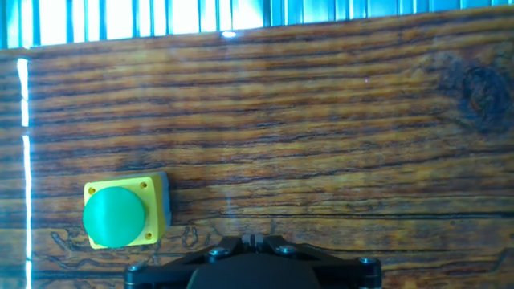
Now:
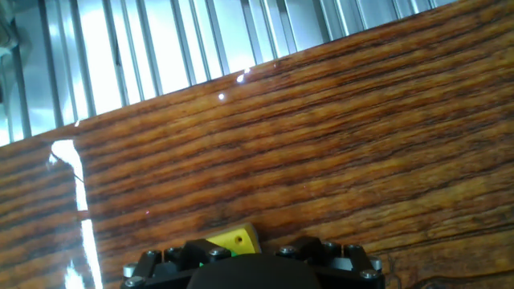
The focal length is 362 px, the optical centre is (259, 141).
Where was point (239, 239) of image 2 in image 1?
[144, 185]
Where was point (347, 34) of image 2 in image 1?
[285, 23]
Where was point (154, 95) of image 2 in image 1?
[98, 36]
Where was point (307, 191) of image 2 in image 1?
[219, 155]
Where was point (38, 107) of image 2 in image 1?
out of view
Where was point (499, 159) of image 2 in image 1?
[381, 161]
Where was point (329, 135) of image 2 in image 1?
[248, 111]
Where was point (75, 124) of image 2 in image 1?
[20, 49]
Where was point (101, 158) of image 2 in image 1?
[40, 87]
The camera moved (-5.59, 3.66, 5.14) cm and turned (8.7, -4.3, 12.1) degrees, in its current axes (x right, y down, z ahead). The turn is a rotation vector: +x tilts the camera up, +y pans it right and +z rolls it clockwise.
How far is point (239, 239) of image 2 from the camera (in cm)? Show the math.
In image 1: (144, 185)
Lens distortion: small
Corrected for the turn = (144, 185) rotated by (-8.7, 4.3, -12.1) degrees = (187, 261)
Shift in x = 187 − 239 = -52 px
Pixels from centre = 187 − 259 = -72 px
Depth = (focal length × move right − pixels from centre × move ahead) / shift = (362 × (-5.59) − (-72) × 5.14) / (-52) = (-2023.58 − (-370.08)) / (-52) = -1653.5 / (-52) = 31.8 cm
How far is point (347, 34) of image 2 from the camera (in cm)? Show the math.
In image 1: (285, 23)
Lens distortion: small
Corrected for the turn = (285, 23) rotated by (-8.7, 4.3, -12.1) degrees = (292, 75)
Shift in x = 292 − 347 = -55 px
Pixels from centre = 292 − 259 = 33 px
Depth = (focal length × move right − pixels from centre × move ahead) / shift = (362 × (-5.59) − 33 × 5.14) / (-55) = (-2023.58 − 169.62) / (-55) = -2193.2 / (-55) = 39.9 cm
